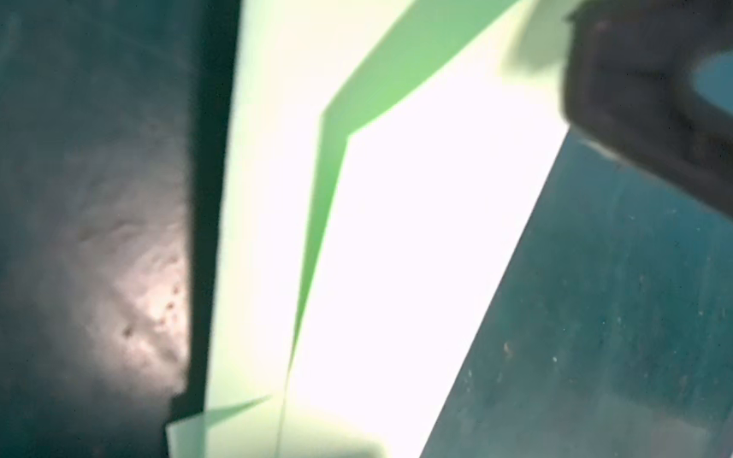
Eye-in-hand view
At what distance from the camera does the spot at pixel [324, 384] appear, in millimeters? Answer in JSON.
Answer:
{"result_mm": 90}
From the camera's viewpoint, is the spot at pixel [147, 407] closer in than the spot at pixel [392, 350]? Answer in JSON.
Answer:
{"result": true}
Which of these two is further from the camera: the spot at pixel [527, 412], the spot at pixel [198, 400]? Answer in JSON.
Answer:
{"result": "spot at pixel [527, 412]"}
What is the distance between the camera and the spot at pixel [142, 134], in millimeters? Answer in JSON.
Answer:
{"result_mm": 65}
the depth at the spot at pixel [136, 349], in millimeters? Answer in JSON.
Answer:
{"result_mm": 71}
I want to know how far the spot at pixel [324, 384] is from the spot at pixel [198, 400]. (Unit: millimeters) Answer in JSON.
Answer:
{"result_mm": 20}
